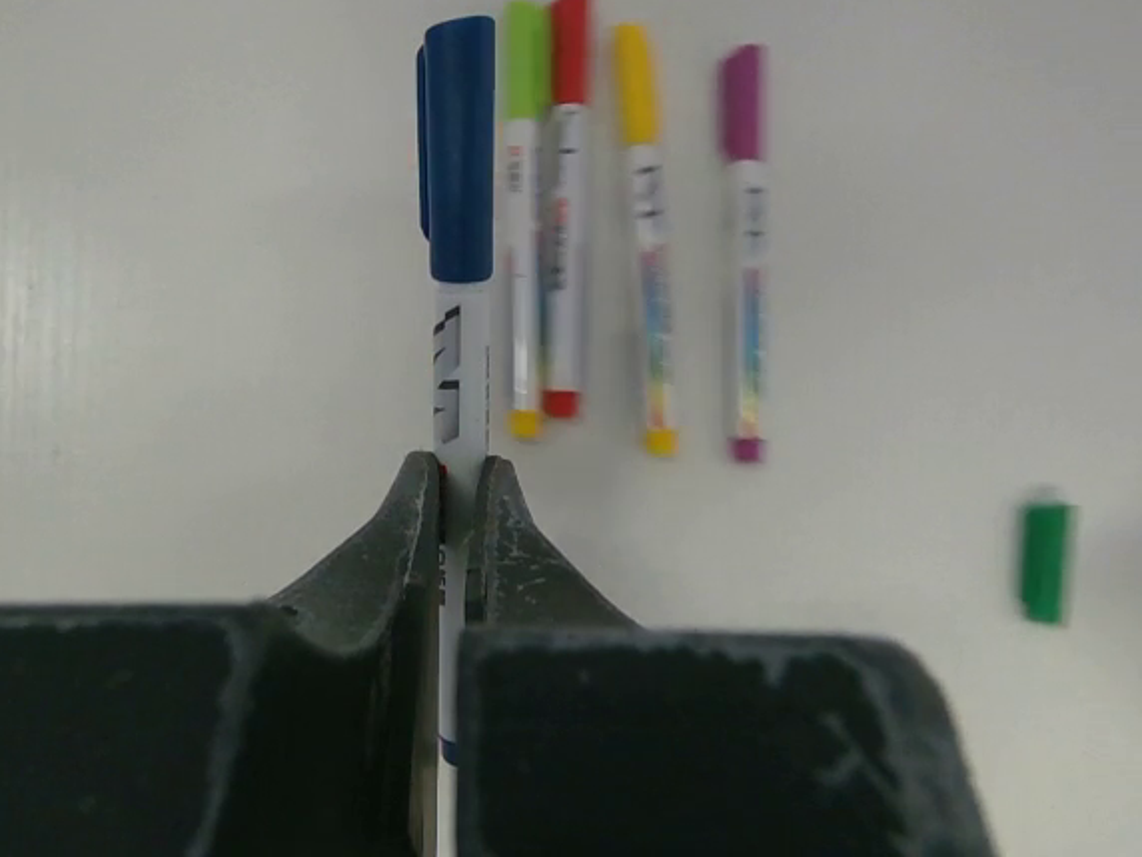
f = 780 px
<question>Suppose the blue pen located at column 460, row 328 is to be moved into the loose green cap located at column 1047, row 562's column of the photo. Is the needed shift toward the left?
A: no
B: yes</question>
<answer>A</answer>
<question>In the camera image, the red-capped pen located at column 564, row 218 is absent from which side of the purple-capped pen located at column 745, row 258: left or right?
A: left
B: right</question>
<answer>B</answer>
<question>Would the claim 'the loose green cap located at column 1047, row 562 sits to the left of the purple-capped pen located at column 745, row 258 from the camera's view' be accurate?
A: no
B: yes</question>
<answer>A</answer>
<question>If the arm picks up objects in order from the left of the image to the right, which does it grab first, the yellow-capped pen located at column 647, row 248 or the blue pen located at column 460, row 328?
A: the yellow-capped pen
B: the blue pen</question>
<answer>B</answer>
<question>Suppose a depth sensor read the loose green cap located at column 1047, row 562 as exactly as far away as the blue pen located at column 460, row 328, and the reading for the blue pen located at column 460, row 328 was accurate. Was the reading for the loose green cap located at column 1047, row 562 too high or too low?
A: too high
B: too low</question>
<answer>B</answer>
